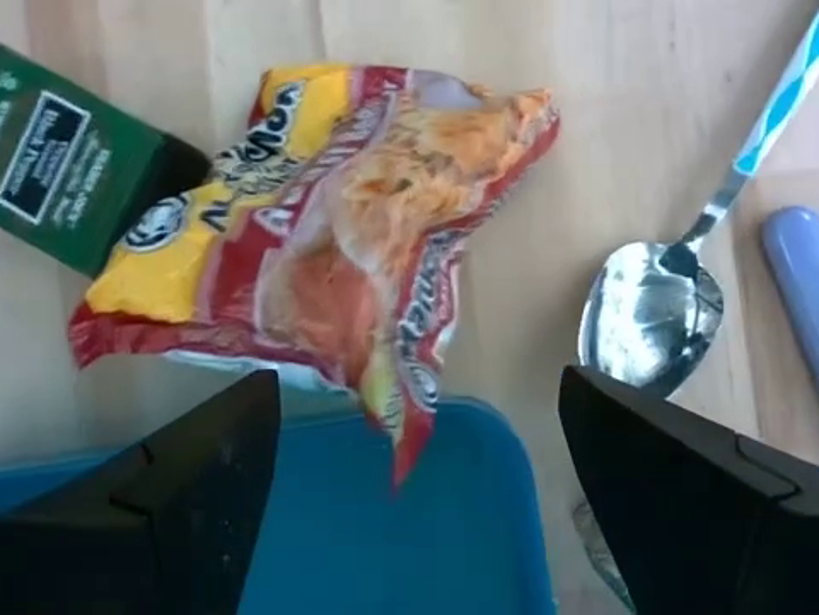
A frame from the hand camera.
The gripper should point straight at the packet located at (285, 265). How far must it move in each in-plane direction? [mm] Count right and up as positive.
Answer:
(-33, 17)
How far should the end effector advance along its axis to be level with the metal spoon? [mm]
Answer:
68
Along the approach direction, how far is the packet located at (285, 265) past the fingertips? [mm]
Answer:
32
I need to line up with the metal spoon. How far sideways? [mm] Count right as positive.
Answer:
76
